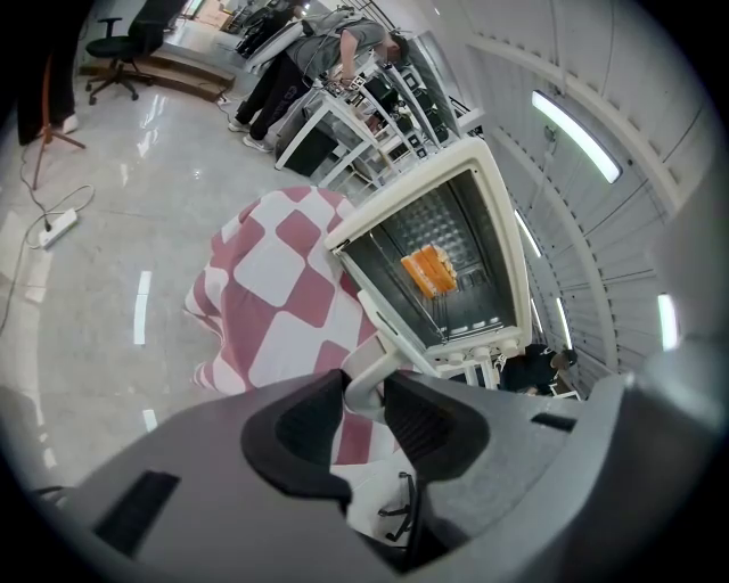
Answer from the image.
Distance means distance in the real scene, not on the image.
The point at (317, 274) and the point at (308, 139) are 160.8 cm apart.
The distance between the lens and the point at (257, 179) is 105.4 cm.
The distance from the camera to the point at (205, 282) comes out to 17.2 cm.
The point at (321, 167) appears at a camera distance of 181.7 cm.
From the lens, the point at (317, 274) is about 25.9 cm away.
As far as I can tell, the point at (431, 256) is 27.5 cm from the camera.
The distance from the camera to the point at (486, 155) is 13.0 cm.
